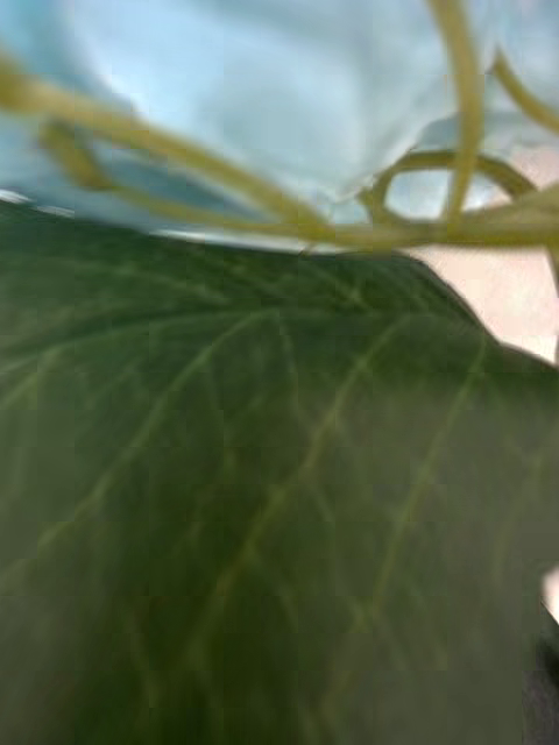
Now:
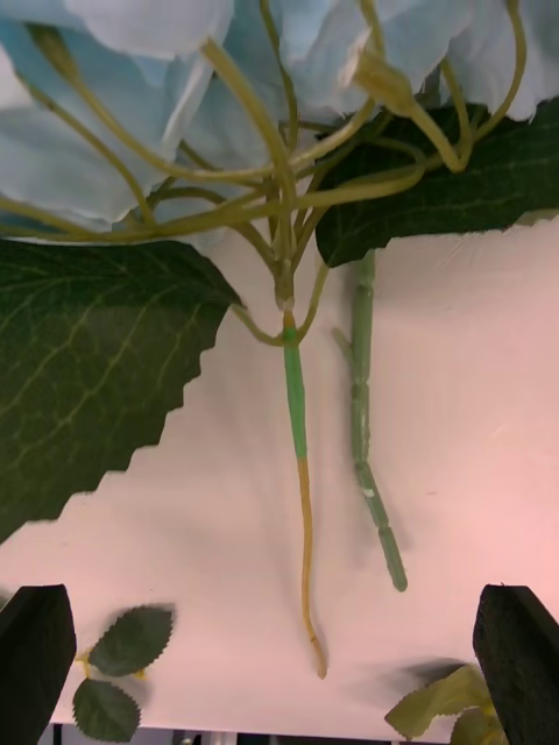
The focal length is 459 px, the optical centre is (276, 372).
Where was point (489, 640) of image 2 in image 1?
out of view
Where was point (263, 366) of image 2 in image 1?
out of view
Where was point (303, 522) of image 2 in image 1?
out of view
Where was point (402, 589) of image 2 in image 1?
out of view
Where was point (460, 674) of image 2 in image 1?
out of view
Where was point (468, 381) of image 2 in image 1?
out of view
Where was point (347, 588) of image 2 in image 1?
out of view
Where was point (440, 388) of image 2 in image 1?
out of view
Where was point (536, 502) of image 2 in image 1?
out of view
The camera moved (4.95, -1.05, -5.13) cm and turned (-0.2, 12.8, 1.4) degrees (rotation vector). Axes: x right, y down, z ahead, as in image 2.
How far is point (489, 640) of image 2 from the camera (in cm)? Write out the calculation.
Match in image 1: out of view, so can't triangulate
Estimated depth ≈ 9.6 cm
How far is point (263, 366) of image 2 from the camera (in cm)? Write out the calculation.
Match in image 1: out of view, so can't triangulate
Estimated depth ≈ 15.1 cm
